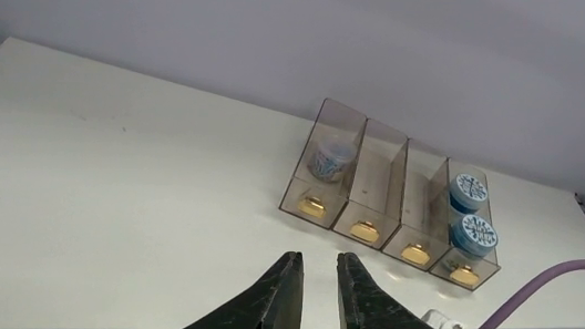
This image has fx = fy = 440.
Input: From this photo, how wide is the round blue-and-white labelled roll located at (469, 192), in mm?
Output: I'd put it at 62 mm.
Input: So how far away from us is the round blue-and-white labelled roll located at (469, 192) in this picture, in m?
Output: It's 0.681 m away.
